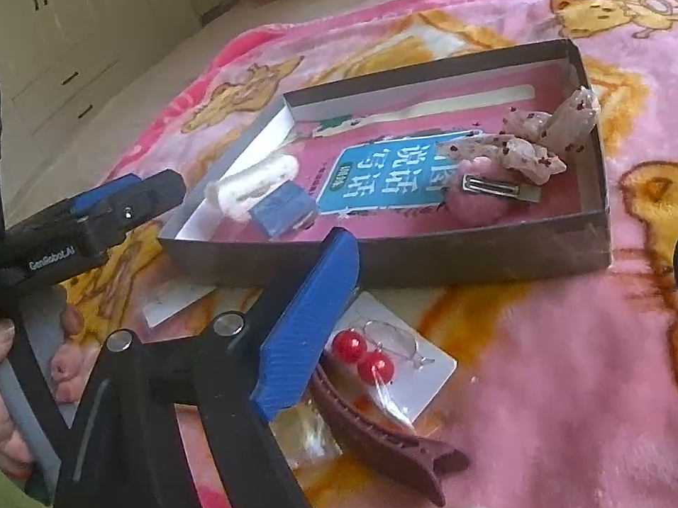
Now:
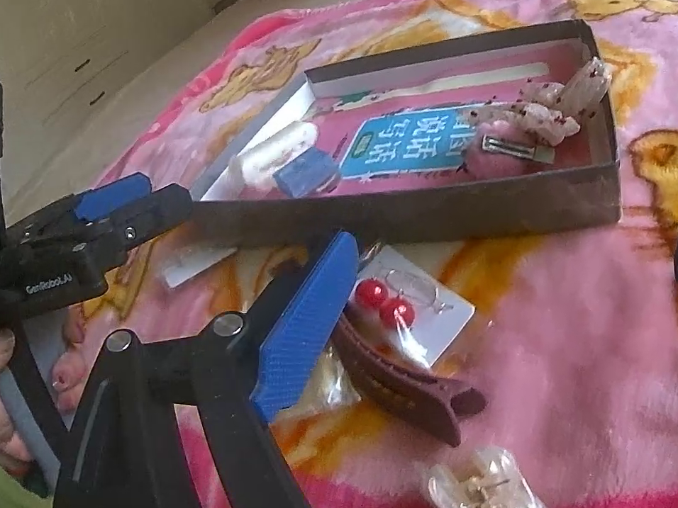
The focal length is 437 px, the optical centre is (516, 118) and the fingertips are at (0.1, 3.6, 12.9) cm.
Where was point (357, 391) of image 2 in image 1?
[338, 444]
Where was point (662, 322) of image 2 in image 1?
[656, 376]
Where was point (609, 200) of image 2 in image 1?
[598, 247]
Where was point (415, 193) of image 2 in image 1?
[394, 236]
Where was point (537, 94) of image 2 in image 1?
[521, 125]
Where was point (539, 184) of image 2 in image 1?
[523, 233]
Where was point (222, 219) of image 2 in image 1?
[199, 257]
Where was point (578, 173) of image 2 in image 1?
[564, 222]
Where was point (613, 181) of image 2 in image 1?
[602, 228]
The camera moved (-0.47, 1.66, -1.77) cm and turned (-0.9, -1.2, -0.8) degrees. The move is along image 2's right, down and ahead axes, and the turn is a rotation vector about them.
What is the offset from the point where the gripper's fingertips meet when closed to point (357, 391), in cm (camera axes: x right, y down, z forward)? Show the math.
Same point in image 1: (338, 444)
Lens distortion: too large to triangulate
Depth: about 16.6 cm
Right of the camera: about -7.5 cm
Down from the camera: about 12.9 cm
Offset = (right, down, depth) - fingertips = (-7.5, 12.9, 16.6) - (0.1, 3.6, 12.9) = (-7.6, 9.3, 3.7) cm
Between the fingers? no
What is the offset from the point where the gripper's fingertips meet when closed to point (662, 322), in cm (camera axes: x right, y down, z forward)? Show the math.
Same point in image 1: (656, 376)
Lens distortion: too large to triangulate
Depth: about 16.7 cm
Right of the camera: about 6.4 cm
Down from the camera: about 8.8 cm
Offset = (right, down, depth) - fingertips = (6.4, 8.8, 16.7) - (0.1, 3.6, 12.9) = (6.3, 5.2, 3.8) cm
Between the fingers? no
